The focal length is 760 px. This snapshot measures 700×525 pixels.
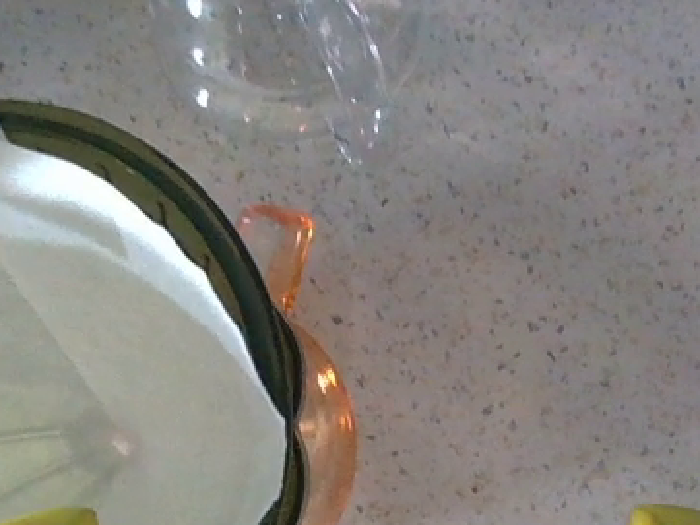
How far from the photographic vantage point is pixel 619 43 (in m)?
0.300

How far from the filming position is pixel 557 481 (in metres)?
0.262

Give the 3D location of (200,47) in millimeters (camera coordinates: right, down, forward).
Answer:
(-61, -88, 310)

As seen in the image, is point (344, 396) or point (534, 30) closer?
point (344, 396)

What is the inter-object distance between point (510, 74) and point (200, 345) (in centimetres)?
22.1

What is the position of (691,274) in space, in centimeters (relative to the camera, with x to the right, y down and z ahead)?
(12.5, 0.4, 27.6)

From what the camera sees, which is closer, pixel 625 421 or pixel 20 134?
pixel 20 134

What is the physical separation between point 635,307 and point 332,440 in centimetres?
11.9

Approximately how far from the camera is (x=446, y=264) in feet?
0.927

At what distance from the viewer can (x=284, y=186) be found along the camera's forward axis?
294mm

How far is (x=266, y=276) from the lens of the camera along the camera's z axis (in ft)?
0.931

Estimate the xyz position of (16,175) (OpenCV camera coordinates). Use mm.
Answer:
(-48, -12, 108)

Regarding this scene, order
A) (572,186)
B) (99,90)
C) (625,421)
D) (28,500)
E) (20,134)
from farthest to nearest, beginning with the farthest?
(99,90) → (572,186) → (625,421) → (28,500) → (20,134)

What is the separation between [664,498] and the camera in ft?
0.847

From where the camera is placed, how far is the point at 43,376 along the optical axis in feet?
0.548

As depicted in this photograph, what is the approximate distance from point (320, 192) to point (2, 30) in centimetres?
15.5

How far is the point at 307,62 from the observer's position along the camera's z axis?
0.304 m

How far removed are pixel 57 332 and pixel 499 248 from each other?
0.172m

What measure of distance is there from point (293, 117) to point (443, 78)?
0.061 metres

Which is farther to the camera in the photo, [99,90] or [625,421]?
[99,90]

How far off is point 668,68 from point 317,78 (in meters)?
0.138

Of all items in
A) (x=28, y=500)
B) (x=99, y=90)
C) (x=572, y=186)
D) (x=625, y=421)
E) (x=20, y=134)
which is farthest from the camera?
(x=99, y=90)

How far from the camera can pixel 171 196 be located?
4.79 inches
